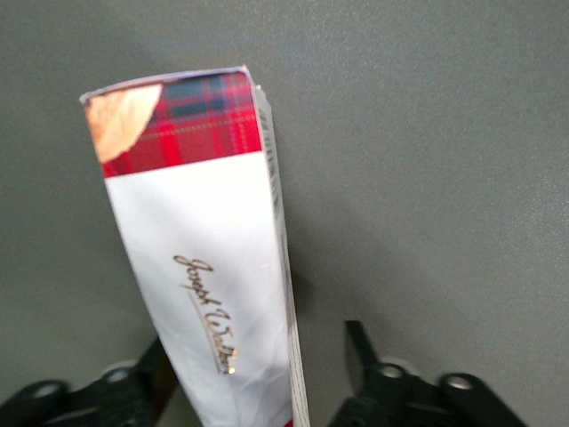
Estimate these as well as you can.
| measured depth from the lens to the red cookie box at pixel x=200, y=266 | 9 cm. |
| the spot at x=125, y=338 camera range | 18 cm. |
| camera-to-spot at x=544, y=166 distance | 15 cm. |
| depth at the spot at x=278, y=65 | 15 cm. |
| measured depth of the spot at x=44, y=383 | 10 cm. |
